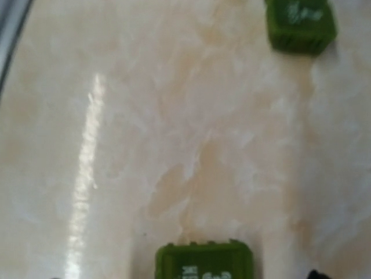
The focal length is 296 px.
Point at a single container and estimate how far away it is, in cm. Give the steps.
Pixel: (204, 260)
Edges: (155, 259), (253, 259)
Apparent size = 253 − 155 = 98 px
Real size ≈ 4.1 cm
Depth = focal length × real size ÷ apparent size = 296 × 4.1 ÷ 98 = 12.4 cm
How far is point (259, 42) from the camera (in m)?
0.18
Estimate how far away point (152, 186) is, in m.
0.15
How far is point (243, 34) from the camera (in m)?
0.18
